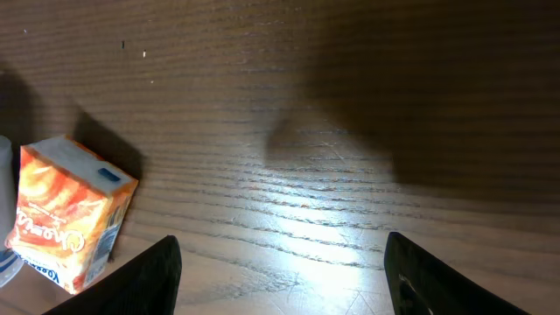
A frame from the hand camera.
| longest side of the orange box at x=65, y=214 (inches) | 2.8 |
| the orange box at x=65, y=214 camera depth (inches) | 5.4 |
